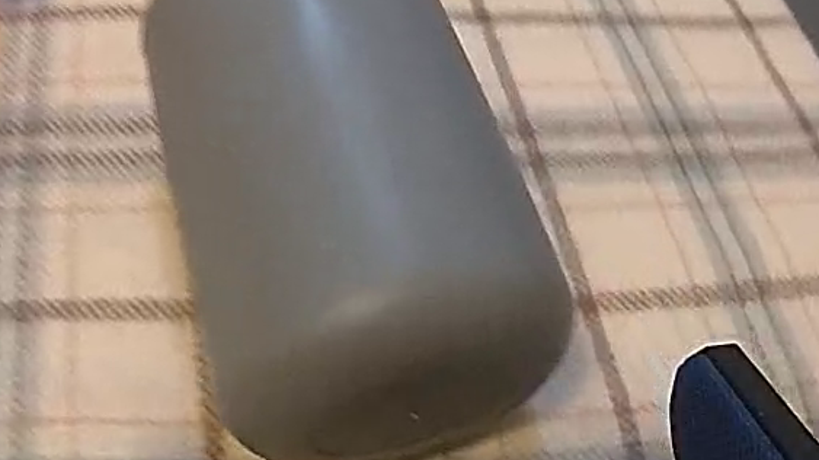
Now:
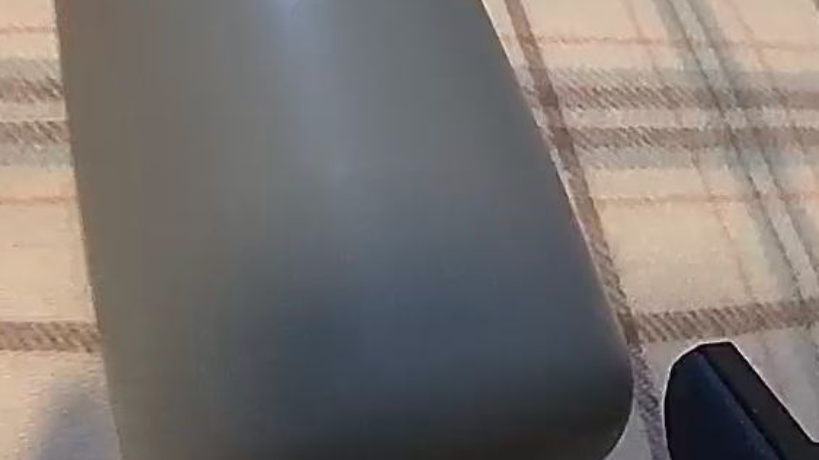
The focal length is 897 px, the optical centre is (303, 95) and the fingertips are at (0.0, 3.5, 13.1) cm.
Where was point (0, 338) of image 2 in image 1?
[97, 310]
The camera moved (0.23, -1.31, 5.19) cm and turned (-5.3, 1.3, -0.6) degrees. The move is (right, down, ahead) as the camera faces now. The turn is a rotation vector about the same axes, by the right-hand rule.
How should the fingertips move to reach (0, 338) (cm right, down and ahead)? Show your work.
Match in image 1: (97, 310)
Lens distortion: noticeable, but triangulation still works here
Without the rotation = (97, 310) rotated by (5.3, -1.3, 0.6) degrees = (77, 223)
Shift in y = 223 − 338 = -115 px
Pixels from centre = 223 − 95 = 128 px
Depth = (focal length × move down − pixels from centre × move ahead) ÷ shift = (897 × (-1.31) − 128 × 5.19) ÷ (-115) = (-1175.07 − 664.32) ÷ (-115) = -1839.39 ÷ (-115) = 16.0 cm
Right of the camera ≈ -5.8 cm
Down from the camera ≈ 4.6 cm
Offset = (right, down, depth) − fingertips = (-5.8, 4.6, 16.0) − (0.0, 3.5, 13.1) = (-5.8, 1.1, 2.9) cm
If I closed now, would that point be between the fingertips? no
